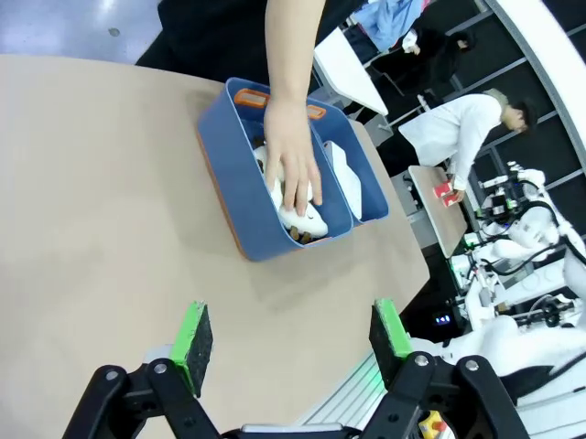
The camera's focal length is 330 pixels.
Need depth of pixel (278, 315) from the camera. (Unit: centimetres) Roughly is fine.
48 centimetres
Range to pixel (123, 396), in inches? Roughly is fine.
3 inches
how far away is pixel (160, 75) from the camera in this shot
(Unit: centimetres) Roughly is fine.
48 centimetres
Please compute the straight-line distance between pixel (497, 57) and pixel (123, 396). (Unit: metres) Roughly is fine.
4.51 metres
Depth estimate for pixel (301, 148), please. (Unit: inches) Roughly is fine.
19 inches
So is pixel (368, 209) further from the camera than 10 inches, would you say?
yep
